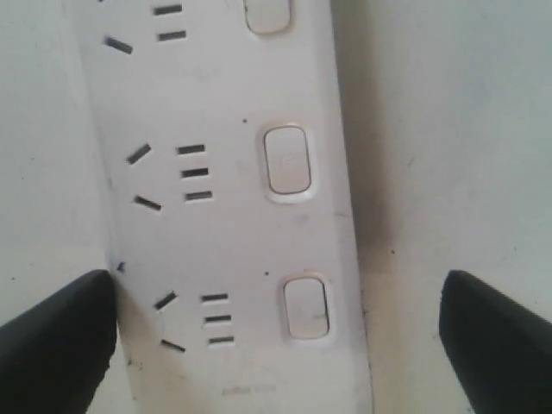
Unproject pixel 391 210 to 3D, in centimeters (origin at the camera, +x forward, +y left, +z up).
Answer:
(13.9, -3.8, -0.8)

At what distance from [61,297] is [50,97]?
7.7 cm

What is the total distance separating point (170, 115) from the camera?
10.6cm

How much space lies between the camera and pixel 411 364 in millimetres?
146

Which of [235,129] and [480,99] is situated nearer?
[235,129]

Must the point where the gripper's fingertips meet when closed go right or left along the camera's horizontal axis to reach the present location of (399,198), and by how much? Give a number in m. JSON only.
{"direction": "right", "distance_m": 0.039}

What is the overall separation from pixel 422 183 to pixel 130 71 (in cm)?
9.3

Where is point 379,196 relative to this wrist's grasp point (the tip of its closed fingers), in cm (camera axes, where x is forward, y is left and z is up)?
(1.9, -3.3, 2.9)

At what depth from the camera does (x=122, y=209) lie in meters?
0.111

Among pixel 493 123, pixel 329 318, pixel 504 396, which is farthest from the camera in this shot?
pixel 493 123

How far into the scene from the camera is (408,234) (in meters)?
0.140

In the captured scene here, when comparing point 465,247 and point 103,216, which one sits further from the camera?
point 465,247

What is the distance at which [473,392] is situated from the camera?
104 millimetres

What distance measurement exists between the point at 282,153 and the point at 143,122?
0.117ft

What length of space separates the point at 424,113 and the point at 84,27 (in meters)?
0.099

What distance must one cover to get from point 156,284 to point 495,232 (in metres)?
0.106

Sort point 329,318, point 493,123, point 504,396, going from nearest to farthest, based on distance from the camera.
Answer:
point 504,396, point 329,318, point 493,123

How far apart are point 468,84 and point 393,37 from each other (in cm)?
2.7

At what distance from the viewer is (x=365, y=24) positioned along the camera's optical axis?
0.433 feet

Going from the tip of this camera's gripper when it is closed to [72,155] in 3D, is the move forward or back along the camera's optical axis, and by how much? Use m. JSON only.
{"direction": "forward", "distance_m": 0.027}

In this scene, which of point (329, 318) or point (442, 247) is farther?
point (442, 247)

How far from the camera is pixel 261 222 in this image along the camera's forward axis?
0.357 ft

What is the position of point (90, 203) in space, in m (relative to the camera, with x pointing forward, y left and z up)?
(0.149, 0.064, -0.006)

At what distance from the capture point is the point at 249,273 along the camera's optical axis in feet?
0.364

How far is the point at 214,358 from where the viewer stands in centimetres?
11.5

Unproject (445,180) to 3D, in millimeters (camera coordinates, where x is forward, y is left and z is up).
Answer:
(136, -55, 2)

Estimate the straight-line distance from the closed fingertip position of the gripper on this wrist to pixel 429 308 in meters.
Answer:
0.055
